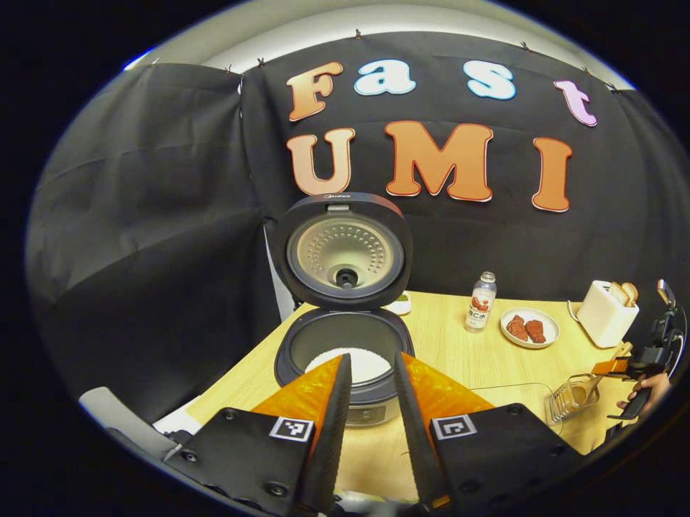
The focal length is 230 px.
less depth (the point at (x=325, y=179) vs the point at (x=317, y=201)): The point at (x=317, y=201).
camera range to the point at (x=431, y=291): 84.1 cm.
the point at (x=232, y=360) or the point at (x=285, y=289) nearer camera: The point at (x=232, y=360).
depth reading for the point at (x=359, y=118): 66.7 cm.
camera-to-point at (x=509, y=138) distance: 49.1 cm.
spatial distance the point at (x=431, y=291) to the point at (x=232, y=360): 101.2 cm.
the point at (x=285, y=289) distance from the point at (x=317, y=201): 100.2 cm.
